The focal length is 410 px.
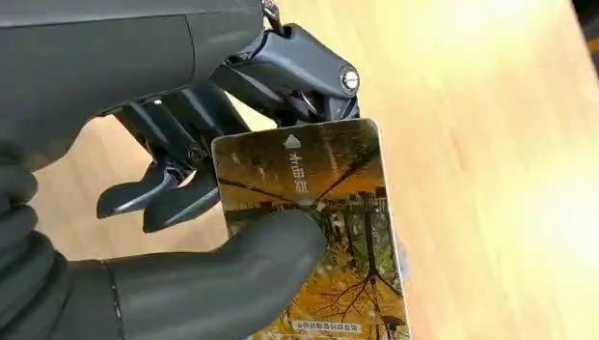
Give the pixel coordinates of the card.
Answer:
(353, 262)

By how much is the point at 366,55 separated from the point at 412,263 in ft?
0.503

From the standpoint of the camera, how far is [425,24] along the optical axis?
336 mm

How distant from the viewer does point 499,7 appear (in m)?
0.392

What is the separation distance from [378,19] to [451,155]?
122 millimetres

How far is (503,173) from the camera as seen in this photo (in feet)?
1.182

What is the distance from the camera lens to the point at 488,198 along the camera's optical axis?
34.4 centimetres

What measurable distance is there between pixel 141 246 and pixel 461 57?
11.70 inches

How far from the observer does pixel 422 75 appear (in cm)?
32.5

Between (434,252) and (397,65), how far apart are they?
14.5cm

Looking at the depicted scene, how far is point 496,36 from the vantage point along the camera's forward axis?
38.4 centimetres

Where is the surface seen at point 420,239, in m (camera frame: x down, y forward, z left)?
(0.050, 0.298, -0.088)

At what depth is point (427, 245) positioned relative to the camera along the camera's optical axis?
0.300 metres

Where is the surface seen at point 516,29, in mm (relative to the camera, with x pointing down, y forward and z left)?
(-143, 404, -221)

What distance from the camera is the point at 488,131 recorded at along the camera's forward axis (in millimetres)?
359
